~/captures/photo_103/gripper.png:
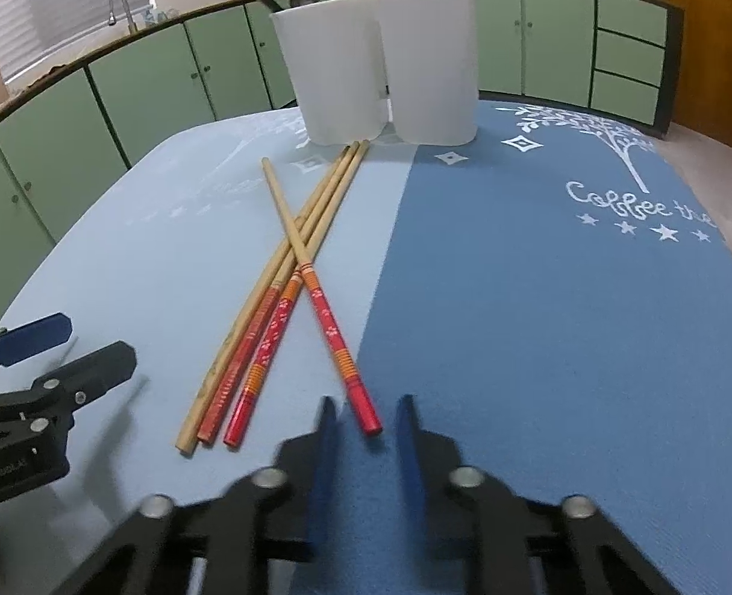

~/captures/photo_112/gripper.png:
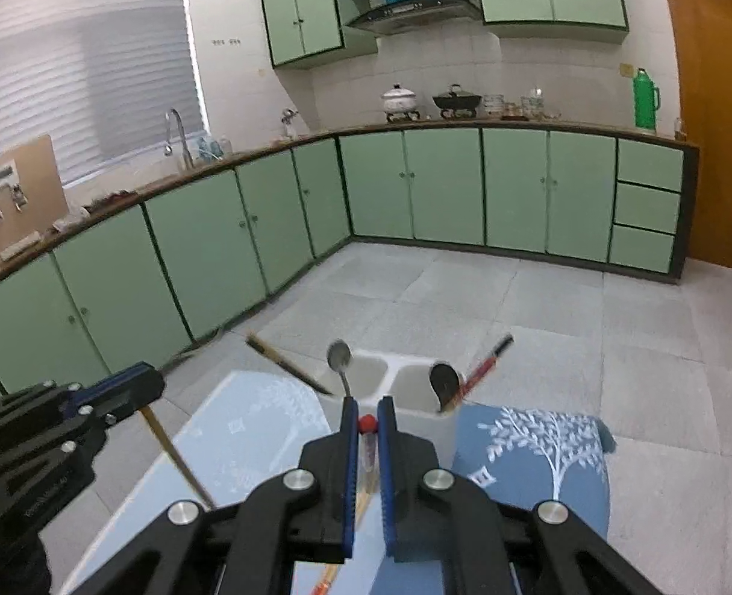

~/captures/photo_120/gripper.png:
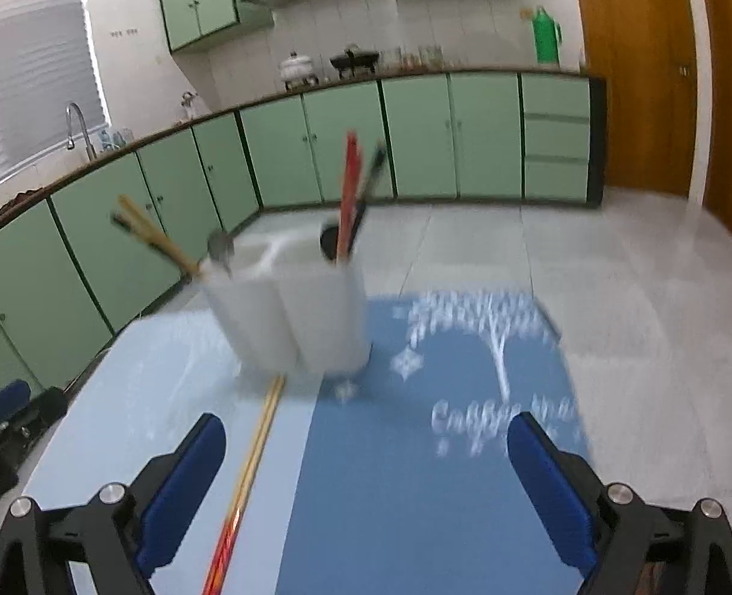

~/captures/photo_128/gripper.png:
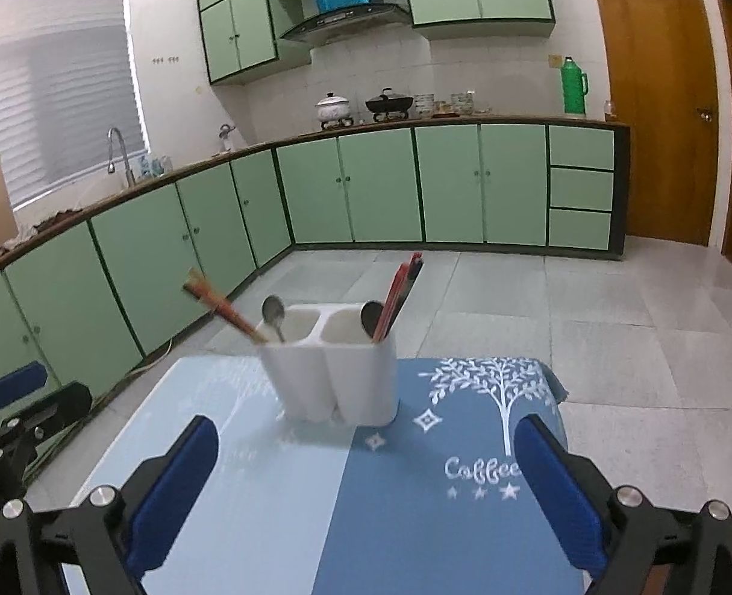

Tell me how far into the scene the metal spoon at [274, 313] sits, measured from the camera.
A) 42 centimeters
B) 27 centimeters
A) 42 centimeters
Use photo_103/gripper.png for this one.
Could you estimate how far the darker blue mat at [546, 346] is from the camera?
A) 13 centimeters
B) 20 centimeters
A) 13 centimeters
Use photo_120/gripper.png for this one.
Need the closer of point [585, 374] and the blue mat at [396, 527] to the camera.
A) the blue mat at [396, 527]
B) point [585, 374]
A) the blue mat at [396, 527]
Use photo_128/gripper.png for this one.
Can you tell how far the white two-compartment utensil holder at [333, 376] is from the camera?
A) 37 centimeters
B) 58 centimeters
A) 37 centimeters
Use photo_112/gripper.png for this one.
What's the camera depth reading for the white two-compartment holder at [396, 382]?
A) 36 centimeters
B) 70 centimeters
A) 36 centimeters
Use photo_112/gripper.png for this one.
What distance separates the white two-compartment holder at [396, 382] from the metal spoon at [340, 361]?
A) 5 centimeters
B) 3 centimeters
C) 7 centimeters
C) 7 centimeters
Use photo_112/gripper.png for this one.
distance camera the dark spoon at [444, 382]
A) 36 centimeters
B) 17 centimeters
A) 36 centimeters
